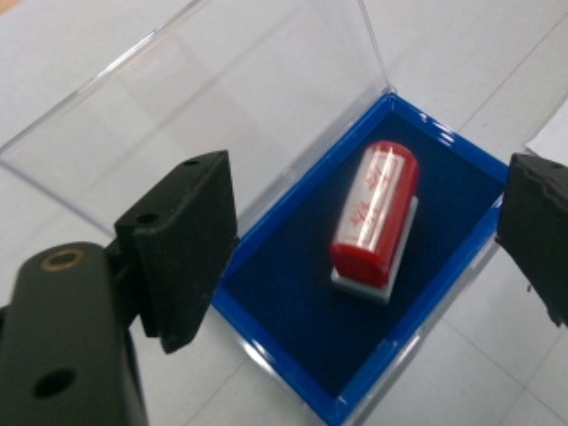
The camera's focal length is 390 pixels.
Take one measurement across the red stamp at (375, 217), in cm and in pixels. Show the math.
True size ≈ 5.9 cm
Endpoints: (354, 289), (397, 145)
Size in the image = √((397 − 354)² + (289 − 145)²) = 150 px
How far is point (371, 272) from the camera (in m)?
0.14
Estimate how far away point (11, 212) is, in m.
0.20
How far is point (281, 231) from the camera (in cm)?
17.3
